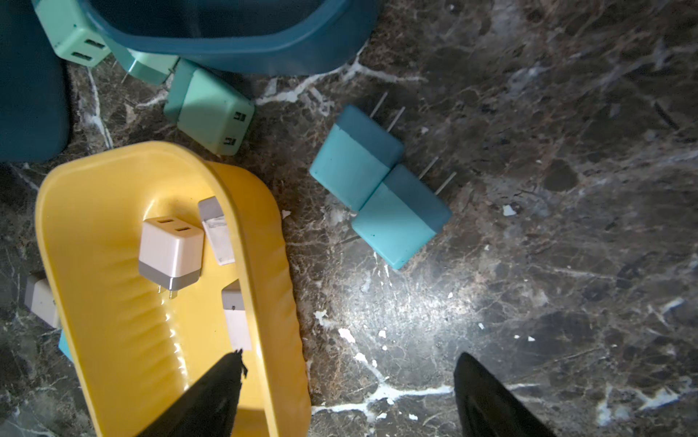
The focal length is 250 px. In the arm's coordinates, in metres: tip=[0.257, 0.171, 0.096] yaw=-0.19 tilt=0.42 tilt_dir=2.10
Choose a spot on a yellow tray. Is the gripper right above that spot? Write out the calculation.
Yellow tray: at (146, 342)
Going straight down, the gripper lands at: (380, 279)
Gap right in the image ≈ -0.209 m
Gap up in the image ≈ -0.070 m
Image right, in the arm's axes = (cos(yaw), sin(yaw)) = (cos(-0.19), sin(-0.19)) = (0.982, -0.189)
Image up, in the arm's axes = (-sin(yaw), cos(yaw)) = (0.189, 0.982)
Move = gap right × image right + gap up × image up = -0.209 × (0.982, -0.189) + (-0.070) × (0.189, 0.982) = (-0.218, -0.029) m
Target = tip + move = (0.257, 0.171) + (-0.218, -0.029) = (0.039, 0.142) m
Distance to move = √((-0.218)² + (-0.029)²) = 0.220 m
Lined up (within 0.02 m)? 0.220 ≥ 0.02, so no
